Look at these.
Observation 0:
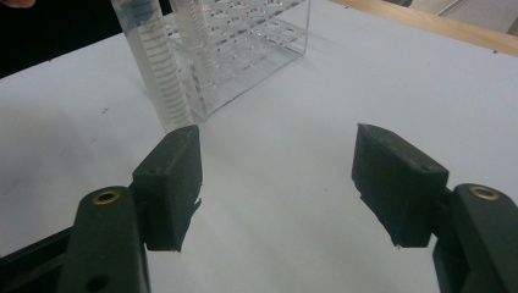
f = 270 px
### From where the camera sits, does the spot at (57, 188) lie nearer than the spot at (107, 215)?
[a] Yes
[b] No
b

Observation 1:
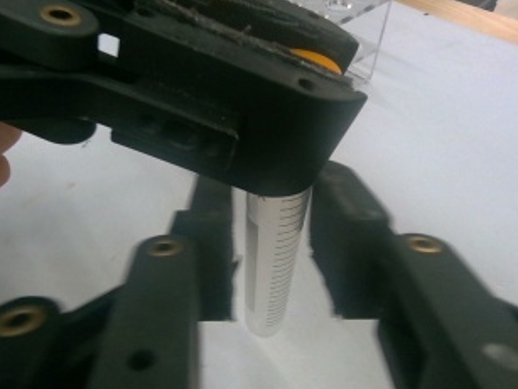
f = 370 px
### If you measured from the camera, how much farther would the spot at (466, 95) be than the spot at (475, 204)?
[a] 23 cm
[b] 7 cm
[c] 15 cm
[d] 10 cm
b

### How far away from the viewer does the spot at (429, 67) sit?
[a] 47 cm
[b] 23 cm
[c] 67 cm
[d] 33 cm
d

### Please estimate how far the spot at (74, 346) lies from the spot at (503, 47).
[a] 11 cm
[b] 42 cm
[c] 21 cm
b

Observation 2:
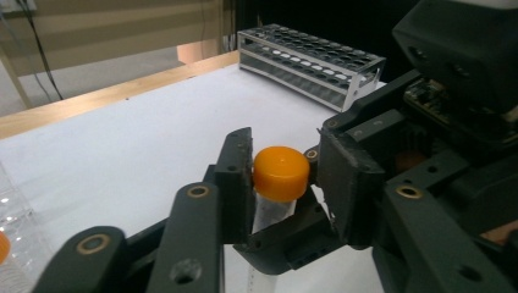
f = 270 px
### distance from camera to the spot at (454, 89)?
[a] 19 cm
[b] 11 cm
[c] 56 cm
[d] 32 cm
b

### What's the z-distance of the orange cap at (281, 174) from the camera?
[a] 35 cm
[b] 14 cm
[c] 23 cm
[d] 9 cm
d

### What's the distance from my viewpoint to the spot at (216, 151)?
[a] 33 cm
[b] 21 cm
a

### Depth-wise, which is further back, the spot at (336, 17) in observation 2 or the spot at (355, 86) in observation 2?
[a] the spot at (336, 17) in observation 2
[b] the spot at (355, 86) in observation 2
a

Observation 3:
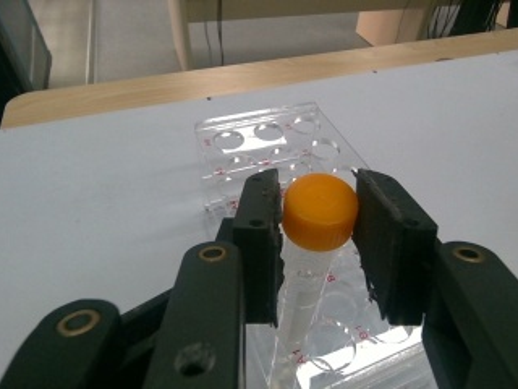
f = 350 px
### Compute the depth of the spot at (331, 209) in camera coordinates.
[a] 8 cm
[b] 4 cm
a

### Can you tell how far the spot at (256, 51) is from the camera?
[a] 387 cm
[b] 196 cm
b

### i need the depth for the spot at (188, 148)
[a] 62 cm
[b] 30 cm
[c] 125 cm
b

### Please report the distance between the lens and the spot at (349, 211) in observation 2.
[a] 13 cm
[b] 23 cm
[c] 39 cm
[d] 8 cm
d

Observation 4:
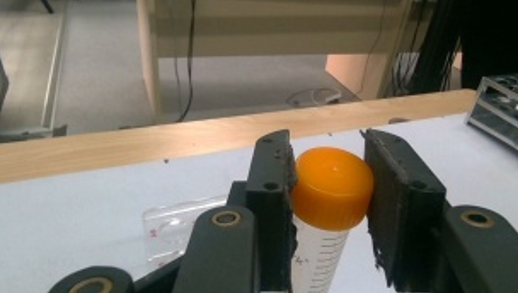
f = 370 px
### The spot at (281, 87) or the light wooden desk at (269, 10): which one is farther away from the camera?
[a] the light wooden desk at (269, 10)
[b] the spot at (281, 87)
b

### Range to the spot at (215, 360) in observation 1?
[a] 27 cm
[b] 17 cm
b

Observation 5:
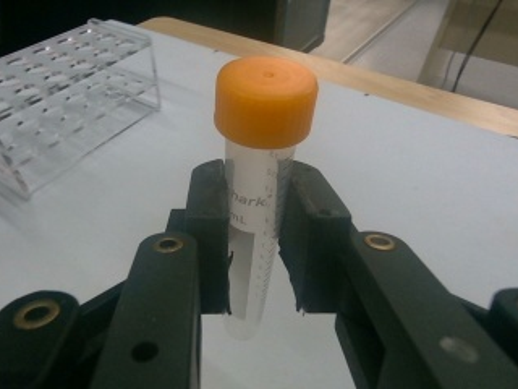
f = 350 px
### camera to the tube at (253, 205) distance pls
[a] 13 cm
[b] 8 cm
b

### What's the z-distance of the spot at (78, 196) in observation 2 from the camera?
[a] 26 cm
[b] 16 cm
a

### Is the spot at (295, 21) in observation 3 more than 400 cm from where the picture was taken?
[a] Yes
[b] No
b

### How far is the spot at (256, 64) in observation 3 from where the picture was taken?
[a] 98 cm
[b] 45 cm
b

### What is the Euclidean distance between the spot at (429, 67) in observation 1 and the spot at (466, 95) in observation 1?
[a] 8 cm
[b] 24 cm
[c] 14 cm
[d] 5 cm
d

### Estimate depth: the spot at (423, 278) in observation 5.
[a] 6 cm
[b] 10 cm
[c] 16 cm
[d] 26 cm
a

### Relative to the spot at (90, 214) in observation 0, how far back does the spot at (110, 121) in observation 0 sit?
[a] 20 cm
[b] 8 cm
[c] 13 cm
a

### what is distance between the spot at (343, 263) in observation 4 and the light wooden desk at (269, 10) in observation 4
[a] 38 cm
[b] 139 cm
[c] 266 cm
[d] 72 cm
b

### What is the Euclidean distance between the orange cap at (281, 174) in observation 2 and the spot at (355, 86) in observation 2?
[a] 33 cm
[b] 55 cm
a

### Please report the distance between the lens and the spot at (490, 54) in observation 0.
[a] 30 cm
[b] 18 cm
a

